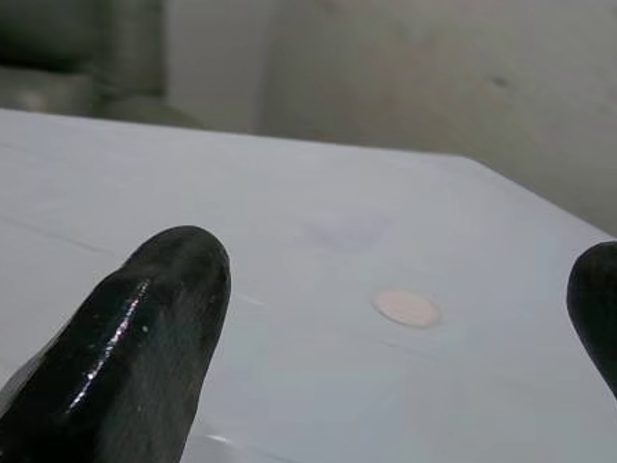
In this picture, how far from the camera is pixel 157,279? Approximately 7.7 cm.
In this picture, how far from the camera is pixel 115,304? Approximately 7.2 cm.
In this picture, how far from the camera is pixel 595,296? Approximately 8.9 cm.
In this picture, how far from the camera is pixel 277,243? Approximately 46.1 cm.
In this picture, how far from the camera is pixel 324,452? Approximately 26.8 cm.
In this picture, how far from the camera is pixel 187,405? Approximately 8.7 cm.
